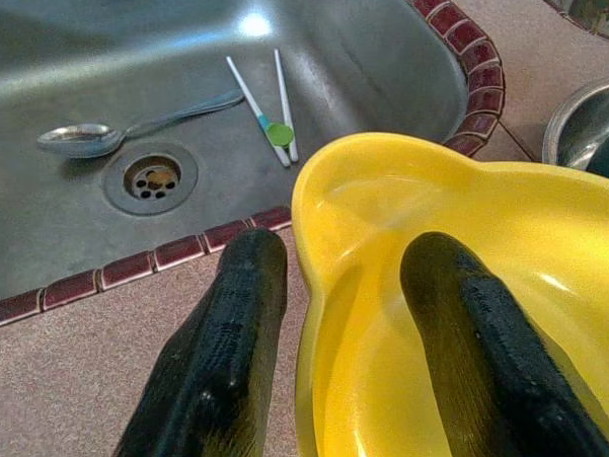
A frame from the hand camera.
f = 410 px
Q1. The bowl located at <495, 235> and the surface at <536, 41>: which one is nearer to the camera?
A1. The bowl located at <495, 235> is nearer the lens.

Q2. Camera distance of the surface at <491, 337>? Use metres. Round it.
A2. Maybe 0.06 metres.

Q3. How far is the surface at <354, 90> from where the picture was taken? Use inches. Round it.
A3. Its depth is about 15 inches.

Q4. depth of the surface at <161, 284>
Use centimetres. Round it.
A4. 15 centimetres from the camera.

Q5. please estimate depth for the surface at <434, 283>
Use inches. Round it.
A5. Its depth is about 3 inches.

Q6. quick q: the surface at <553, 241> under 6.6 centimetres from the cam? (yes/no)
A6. no

